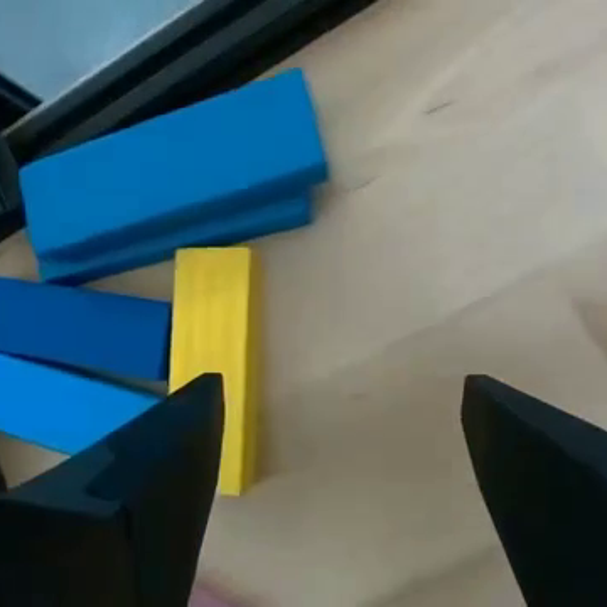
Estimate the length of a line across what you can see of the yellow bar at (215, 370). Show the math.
Actual size ≈ 2.7 cm
Opposite edges: (169, 370), (260, 370)
Size in the image = 260 - 169 = 91 px
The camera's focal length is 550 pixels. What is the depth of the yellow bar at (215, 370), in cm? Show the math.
Distance = focal length × actual size / size in the image = 550 × 2.7 / 91 = 16.3 cm
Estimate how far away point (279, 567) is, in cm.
16.5
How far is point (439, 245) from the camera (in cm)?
16.2
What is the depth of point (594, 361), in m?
0.15
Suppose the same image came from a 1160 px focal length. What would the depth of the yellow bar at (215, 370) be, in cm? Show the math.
Distance = focal length × actual size / size in the image = 1160 × 2.7 / 91 = 34.4 cm
